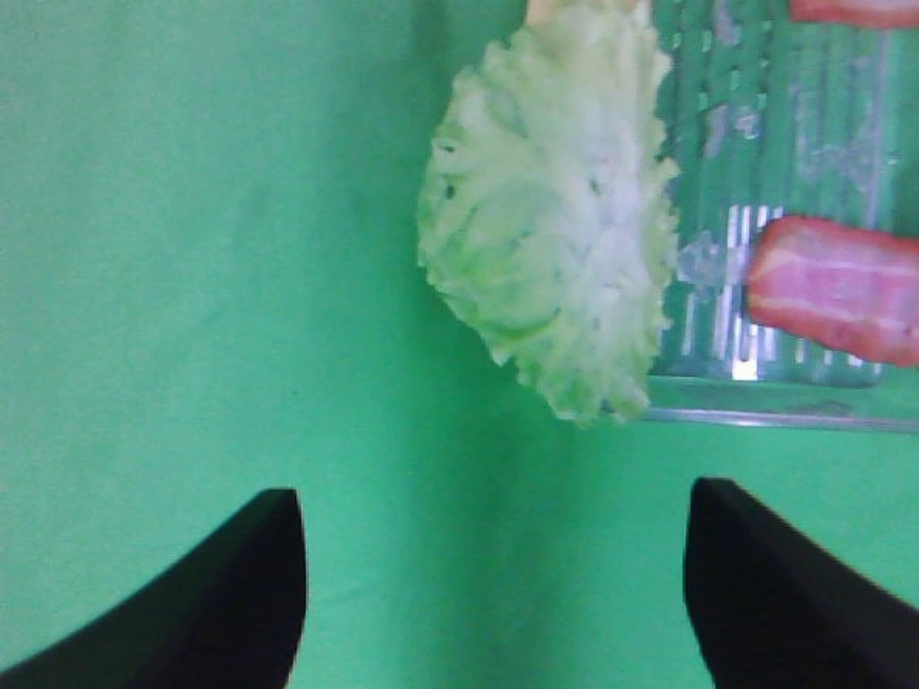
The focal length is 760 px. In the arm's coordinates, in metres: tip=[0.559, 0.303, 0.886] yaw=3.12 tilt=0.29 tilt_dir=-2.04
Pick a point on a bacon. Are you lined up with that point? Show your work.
Bacon: at (881, 297)
Spot straight below the gripper: (429, 383)
Gap right in the picture ≈ 0.156 m
Gap up in the picture ≈ 0.031 m
Picture right, in the arm's axes = (cos(yaw), sin(yaw)) = (cos(3.12), sin(3.12)) = (-1.000, 0.022)
Picture up, in the arm's axes = (-sin(yaw), cos(yaw)) = (-0.022, -1.000)
Move = gap right × picture right + gap up × picture up = 0.156 × (-1.000, 0.022) + 0.031 × (-0.022, -1.000) = (-0.157, -0.028) m
Goal = tip + move = (0.559, 0.303) + (-0.157, -0.028) = (0.402, 0.275) m
Distance to move = √((-0.157)² + (-0.028)²) = 0.159 m
Lined up (within 0.02 m)? 0.159 ≥ 0.02, so no
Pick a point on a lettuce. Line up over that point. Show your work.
Lettuce: at (547, 220)
Spot straight below the gripper: (429, 383)
Gap right in the picture ≈ 0.029 m
Gap up in the picture ≈ 0.054 m
Picture right, in the arm's axes = (cos(yaw), sin(yaw)) = (cos(3.12), sin(3.12)) = (-1.000, 0.022)
Picture up, in the arm's axes = (-sin(yaw), cos(yaw)) = (-0.022, -1.000)
Move = gap right × picture right + gap up × picture up = 0.029 × (-1.000, 0.022) + 0.054 × (-0.022, -1.000) = (-0.030, -0.053) m
Goal = tip + move = (0.559, 0.303) + (-0.030, -0.053) = (0.529, 0.250) m
Distance to move = √((-0.030)² + (-0.053)²) = 0.061 m
Already lined up (within 0.02 m)? 0.061 ≥ 0.02, so no
